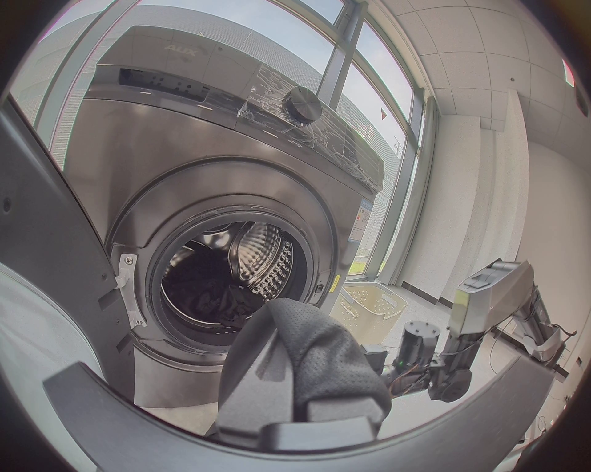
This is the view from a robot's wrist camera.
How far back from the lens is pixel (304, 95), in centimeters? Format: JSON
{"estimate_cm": 19.0}
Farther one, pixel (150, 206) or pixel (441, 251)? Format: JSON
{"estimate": "pixel (441, 251)"}
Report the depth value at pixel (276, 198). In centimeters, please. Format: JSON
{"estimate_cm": 25.1}
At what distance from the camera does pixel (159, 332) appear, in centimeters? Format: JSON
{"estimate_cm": 19.5}
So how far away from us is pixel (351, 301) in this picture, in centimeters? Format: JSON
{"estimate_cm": 63.5}
